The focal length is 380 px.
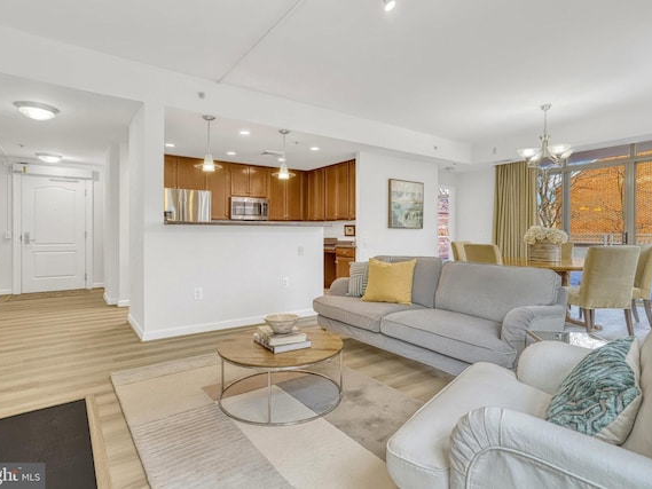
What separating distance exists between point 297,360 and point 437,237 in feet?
17.6

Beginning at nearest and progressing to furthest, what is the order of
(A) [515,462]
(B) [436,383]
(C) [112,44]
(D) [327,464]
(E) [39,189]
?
1. (A) [515,462]
2. (D) [327,464]
3. (B) [436,383]
4. (C) [112,44]
5. (E) [39,189]

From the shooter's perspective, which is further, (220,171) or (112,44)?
(220,171)

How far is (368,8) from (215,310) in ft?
10.5

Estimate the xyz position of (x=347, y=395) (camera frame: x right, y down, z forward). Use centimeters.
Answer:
(14, 98, 243)

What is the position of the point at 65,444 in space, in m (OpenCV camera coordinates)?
(-1.30, 1.00, 1.90)

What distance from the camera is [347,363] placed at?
10.1 feet

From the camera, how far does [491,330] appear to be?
97.7 inches

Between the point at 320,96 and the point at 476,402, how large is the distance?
3.89 m

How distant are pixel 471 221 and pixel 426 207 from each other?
1423 millimetres

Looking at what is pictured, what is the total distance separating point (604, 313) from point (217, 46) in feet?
18.3

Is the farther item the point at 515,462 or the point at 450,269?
the point at 450,269

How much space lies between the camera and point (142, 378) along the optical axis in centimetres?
273

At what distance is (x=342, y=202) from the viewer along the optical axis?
6523mm

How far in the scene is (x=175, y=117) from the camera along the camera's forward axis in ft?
13.6

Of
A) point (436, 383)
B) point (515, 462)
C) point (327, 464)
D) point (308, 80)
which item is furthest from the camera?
point (308, 80)

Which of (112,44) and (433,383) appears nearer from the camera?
(433,383)

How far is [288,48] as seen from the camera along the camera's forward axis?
3291 millimetres

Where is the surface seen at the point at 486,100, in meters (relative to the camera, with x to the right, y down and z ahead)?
(1.95, -1.75, 4.53)

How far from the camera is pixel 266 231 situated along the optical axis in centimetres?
448

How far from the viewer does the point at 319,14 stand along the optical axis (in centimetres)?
279

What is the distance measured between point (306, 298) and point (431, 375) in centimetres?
230

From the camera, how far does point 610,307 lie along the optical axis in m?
3.52
